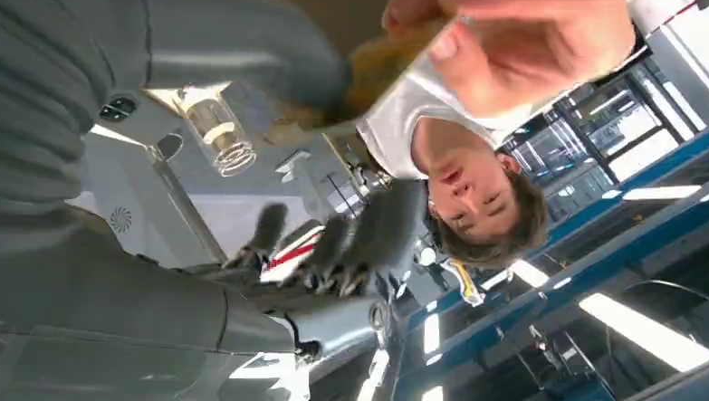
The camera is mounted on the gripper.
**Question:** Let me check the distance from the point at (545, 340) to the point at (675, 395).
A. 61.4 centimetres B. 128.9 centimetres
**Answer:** A

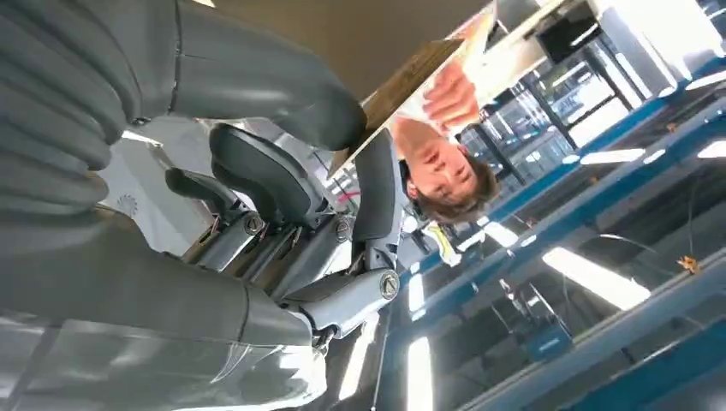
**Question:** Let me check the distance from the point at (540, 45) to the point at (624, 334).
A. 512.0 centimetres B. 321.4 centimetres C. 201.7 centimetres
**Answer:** C

